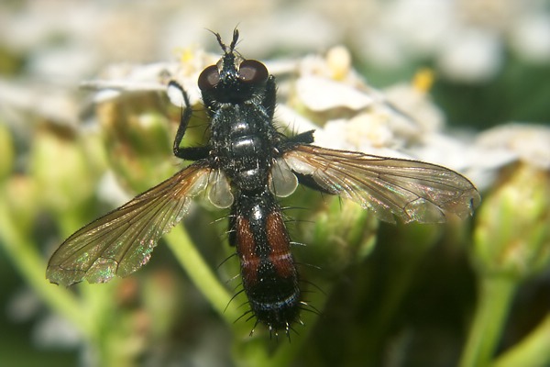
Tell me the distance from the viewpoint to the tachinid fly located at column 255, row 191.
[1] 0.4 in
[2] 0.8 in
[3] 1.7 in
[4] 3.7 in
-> 3
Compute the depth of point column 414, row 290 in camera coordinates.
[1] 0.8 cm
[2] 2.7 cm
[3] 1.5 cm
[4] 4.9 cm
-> 4
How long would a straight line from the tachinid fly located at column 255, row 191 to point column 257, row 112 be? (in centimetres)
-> 0.3 cm
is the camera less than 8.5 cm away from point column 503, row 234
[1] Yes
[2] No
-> 1
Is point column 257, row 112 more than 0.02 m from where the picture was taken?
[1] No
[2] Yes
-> 2
